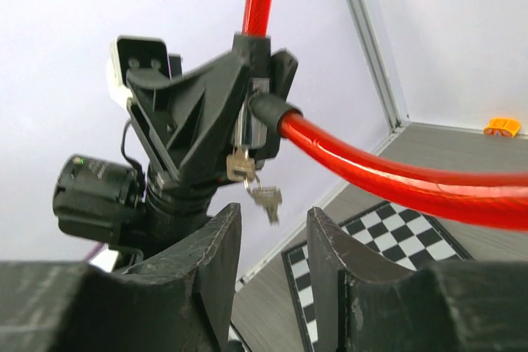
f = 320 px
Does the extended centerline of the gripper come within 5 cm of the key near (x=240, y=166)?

Yes.

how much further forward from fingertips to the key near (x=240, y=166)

About 5.3 cm.

